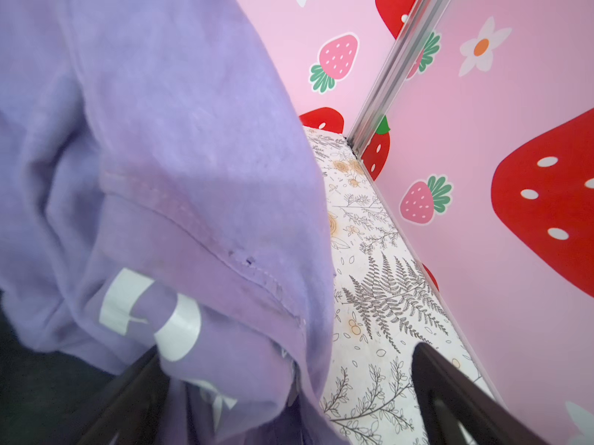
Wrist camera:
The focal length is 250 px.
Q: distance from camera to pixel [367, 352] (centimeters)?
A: 22.3cm.
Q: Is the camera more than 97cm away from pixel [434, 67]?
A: No.
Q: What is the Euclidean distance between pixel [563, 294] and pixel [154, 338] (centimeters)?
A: 34.2cm.
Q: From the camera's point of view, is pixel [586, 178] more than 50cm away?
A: No.
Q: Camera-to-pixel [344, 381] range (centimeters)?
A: 20.1cm.
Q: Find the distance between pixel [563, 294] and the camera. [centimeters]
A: 24.4cm.
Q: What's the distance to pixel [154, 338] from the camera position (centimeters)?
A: 7.9cm.
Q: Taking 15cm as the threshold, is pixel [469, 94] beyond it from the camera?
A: Yes.
